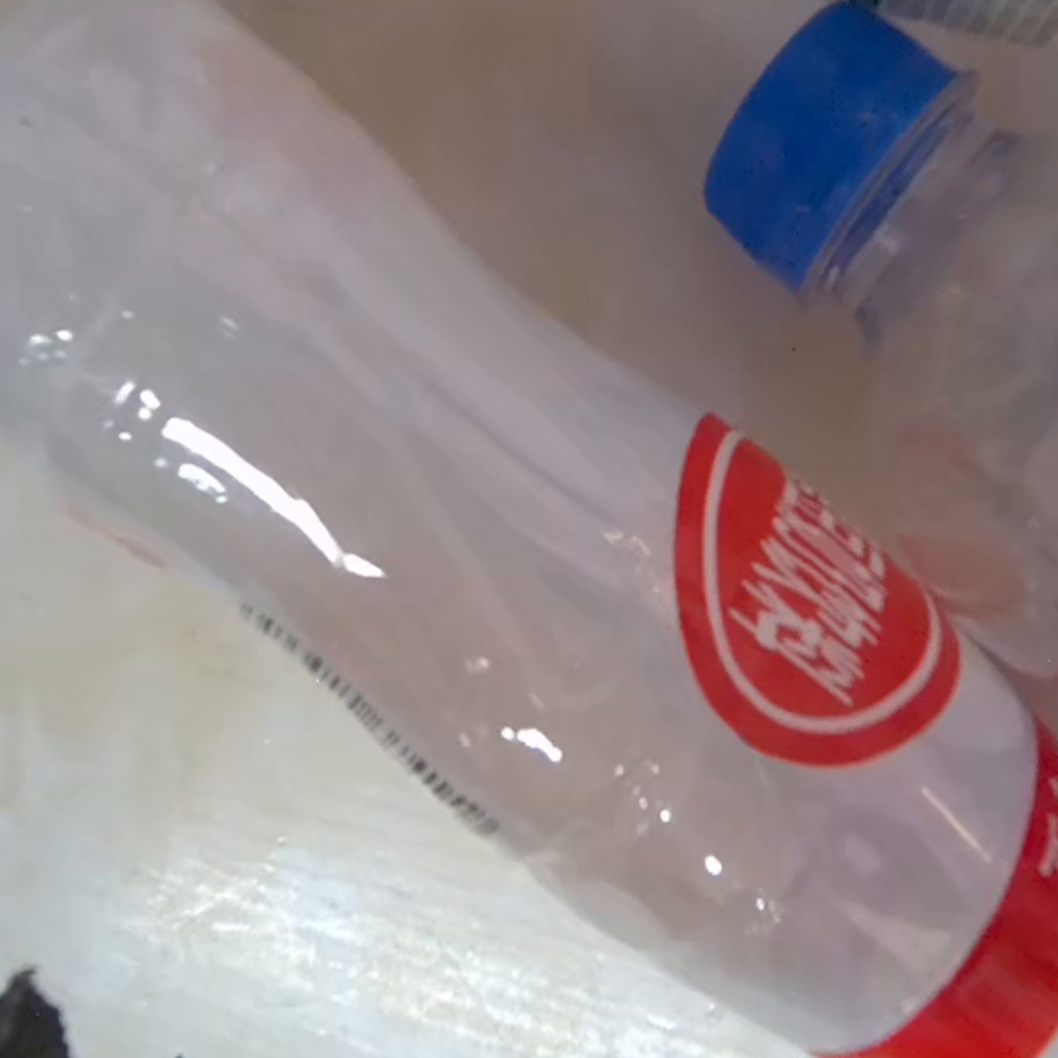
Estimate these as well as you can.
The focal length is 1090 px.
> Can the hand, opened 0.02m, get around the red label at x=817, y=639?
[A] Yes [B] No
B
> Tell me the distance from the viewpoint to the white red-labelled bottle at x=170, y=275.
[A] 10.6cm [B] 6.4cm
A
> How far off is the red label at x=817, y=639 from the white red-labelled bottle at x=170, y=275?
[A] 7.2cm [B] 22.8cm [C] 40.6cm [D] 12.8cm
A
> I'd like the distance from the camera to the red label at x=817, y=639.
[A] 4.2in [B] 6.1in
A
